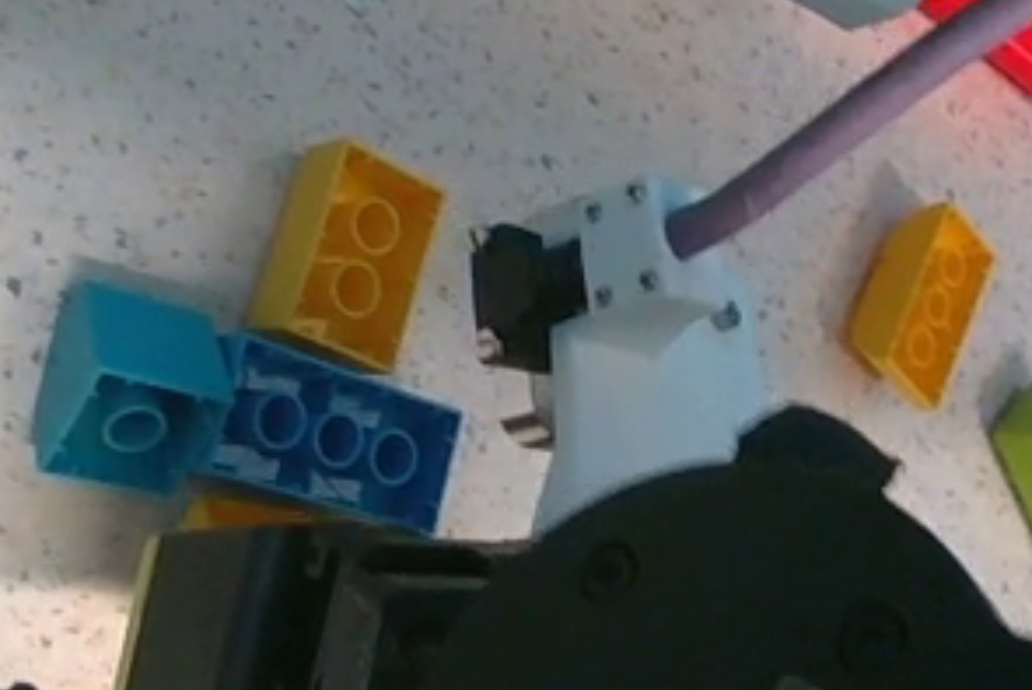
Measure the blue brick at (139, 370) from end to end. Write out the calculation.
Physical size ≈ 4.1 cm
Endpoints: (115, 483), (156, 298)
Size in pixels = √((156 − 115)² + (483 − 298)²) = 189 px
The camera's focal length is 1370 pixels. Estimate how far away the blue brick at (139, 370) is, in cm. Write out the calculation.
Depth = focal length × physical size / size in pixels = 1370 × 4.1 / 189 = 29.7 cm
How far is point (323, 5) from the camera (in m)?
0.34
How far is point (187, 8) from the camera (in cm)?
32.4
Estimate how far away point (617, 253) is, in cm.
22.4
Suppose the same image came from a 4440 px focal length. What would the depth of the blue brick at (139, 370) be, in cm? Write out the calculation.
Depth = focal length × physical size / size in pixels = 4440 × 4.1 / 189 = 96.3 cm
